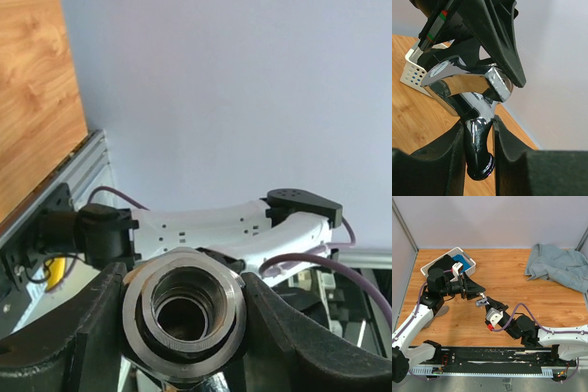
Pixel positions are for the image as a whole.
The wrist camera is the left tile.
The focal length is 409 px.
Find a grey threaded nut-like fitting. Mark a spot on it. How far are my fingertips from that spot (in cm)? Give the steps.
Where the fingertips would meet: pixel (184, 274), depth ≈ 14.9 cm
Grey threaded nut-like fitting: pixel (142, 319), depth ≈ 11.8 cm
Ahead = object depth − fingertip depth = 11.8 − 14.9 = -3.1 cm
Right of the fingertips ≈ -1.2 cm
Down from the fingertips ≈ 0.9 cm
Total distance = √(ahead² + right² + down²) = √((-3.1)² + (-1.2)² + 0.9²) = 3.4 cm
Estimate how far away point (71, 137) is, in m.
0.700
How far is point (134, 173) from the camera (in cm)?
88.5
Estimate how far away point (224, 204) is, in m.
0.889
